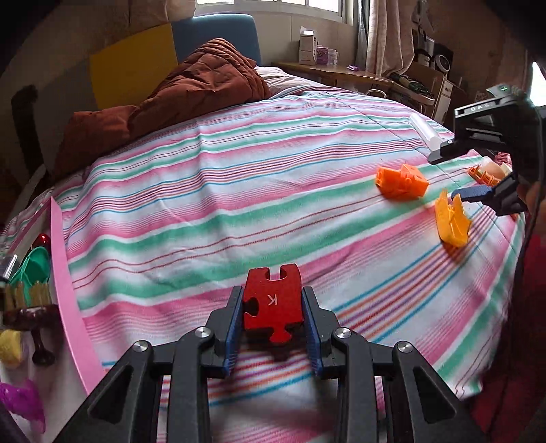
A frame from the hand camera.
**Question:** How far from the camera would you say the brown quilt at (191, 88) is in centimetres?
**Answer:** 30.0 centimetres

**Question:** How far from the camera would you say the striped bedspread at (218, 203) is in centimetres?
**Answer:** 18.0 centimetres

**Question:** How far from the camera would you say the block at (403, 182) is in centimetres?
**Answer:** 18.0 centimetres

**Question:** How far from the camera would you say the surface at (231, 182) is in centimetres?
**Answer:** 20.2 centimetres

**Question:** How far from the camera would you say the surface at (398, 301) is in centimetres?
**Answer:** 11.9 centimetres

